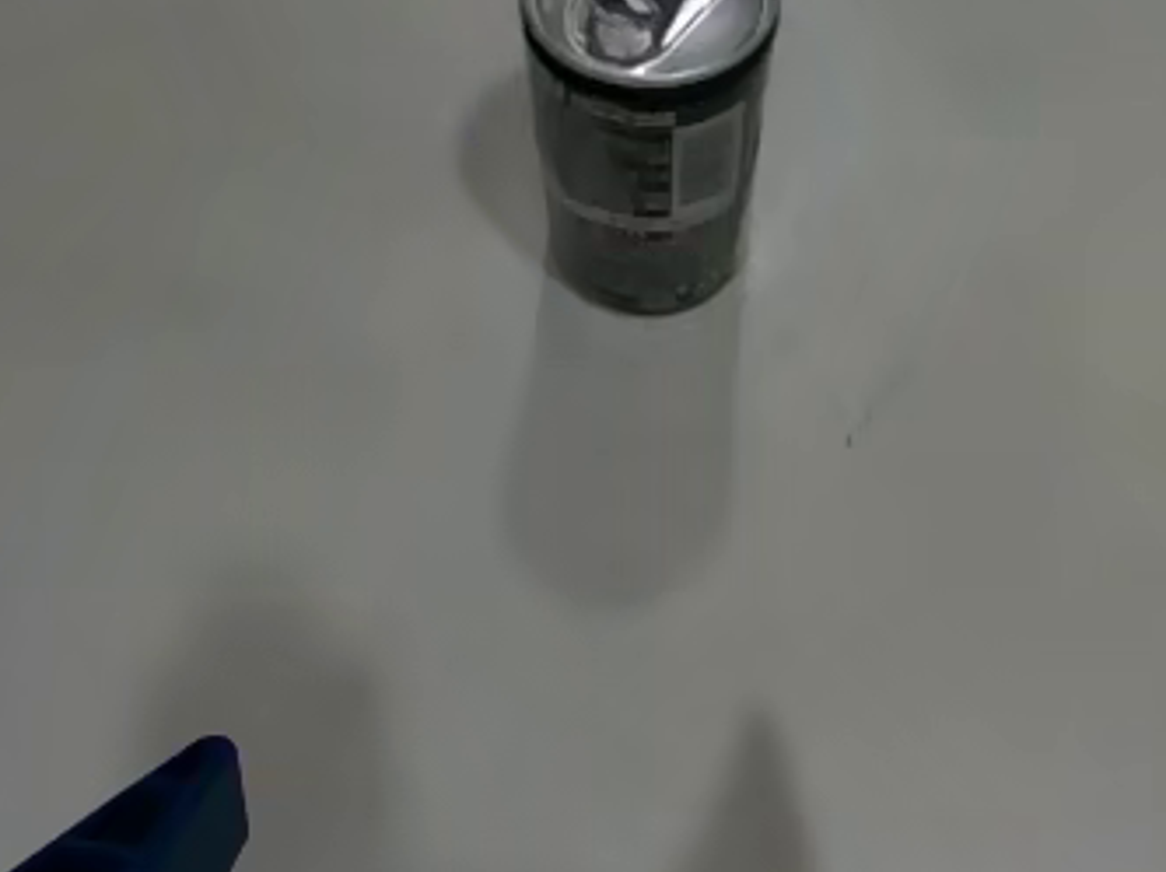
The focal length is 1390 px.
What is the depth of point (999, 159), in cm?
37.0
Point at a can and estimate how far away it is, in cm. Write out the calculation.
Position in the image: (646, 33)
Opposite edges: (533, 92), (761, 92)
Size in the image = 761 - 533 = 228 px
Real size ~ 4.4 cm
Depth = focal length * real size / size in the image = 1390 * 4.4 / 228 = 26.8 cm
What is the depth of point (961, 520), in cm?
32.7
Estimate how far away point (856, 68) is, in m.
0.376
